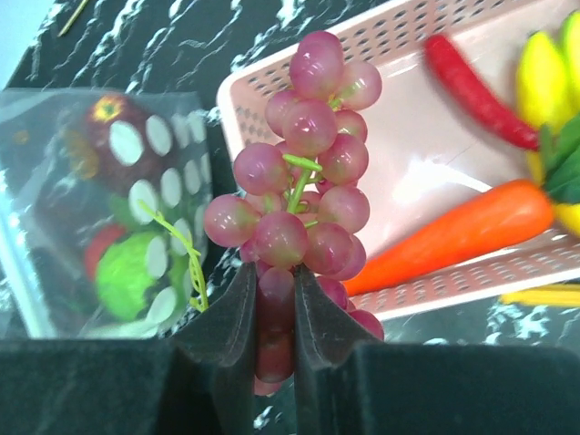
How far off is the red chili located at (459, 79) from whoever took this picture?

I'd say 29.9 cm.

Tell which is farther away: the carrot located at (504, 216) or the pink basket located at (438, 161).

The pink basket is deeper.

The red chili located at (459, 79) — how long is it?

11.7 cm, roughly.

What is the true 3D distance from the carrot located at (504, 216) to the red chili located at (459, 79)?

It's about 10.9 cm.

